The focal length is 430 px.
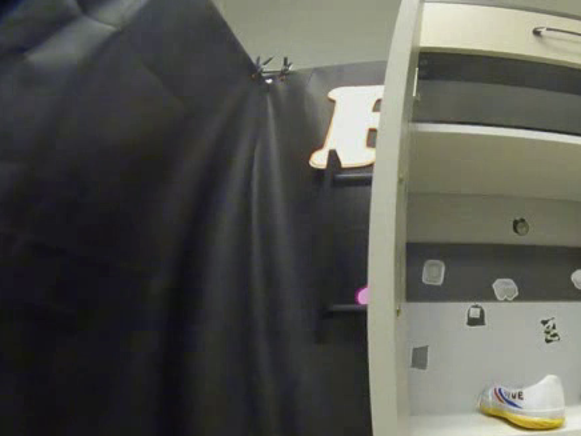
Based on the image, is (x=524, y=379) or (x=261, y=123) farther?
(x=261, y=123)

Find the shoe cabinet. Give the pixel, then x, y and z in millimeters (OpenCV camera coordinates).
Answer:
(544, 279), at (485, 124, 704)

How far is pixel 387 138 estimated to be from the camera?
26.4 cm

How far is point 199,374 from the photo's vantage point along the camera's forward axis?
85.7cm

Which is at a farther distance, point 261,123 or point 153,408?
point 261,123

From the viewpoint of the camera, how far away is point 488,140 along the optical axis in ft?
1.90

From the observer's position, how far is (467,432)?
420mm

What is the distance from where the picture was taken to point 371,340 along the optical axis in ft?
0.71

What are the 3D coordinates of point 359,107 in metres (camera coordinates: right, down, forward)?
(0.163, -0.354, 1.179)

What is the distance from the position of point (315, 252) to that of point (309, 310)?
6.12 inches

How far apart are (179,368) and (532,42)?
0.92 meters

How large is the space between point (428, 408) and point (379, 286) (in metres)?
0.60

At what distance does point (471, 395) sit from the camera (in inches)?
26.21

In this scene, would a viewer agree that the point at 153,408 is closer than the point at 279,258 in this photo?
Yes

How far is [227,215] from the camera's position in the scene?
1.10 metres

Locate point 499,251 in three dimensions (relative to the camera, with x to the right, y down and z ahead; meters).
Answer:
(0.398, 0.066, 0.746)

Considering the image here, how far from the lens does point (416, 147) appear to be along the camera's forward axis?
2.091ft

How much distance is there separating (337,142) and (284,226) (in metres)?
0.29
